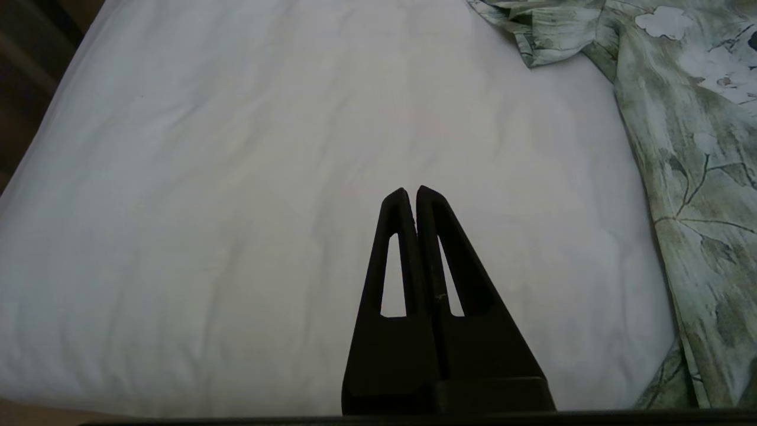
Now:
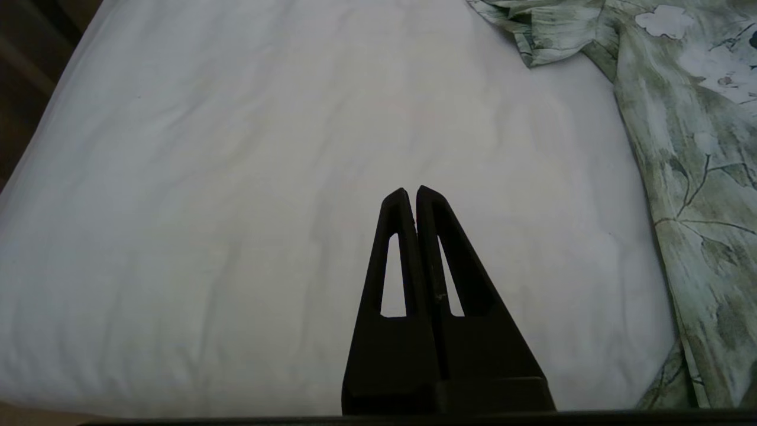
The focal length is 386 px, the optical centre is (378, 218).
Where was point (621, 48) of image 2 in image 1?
[621, 49]
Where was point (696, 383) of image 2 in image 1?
[696, 381]
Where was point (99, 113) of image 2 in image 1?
[102, 113]
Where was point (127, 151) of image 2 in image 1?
[129, 150]
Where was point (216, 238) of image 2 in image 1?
[218, 237]
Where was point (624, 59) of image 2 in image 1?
[624, 59]
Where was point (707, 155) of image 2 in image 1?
[706, 154]
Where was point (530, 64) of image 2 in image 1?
[530, 64]
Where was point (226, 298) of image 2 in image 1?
[228, 296]
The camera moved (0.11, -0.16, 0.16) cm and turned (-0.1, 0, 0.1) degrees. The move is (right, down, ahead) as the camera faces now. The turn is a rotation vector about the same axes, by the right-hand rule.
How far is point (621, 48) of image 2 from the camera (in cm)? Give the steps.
Match in image 1: (621, 49)
Lens distortion: small
Without the rotation = (621, 49) rotated by (0.1, 0, -0.1) degrees = (621, 48)
Parallax in x = 621 - 621 = 0 px, too small to triangulate
Depth by eye ≈ 29.9 cm
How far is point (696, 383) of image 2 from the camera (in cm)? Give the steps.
Match in image 1: (696, 381)
Lens distortion: small
Without the rotation = (696, 381) rotated by (0.1, 0, -0.1) degrees = (696, 380)
Parallax in y = 380 - 383 = -3 px, too small to triangulate
Depth by eye ≈ 21.9 cm
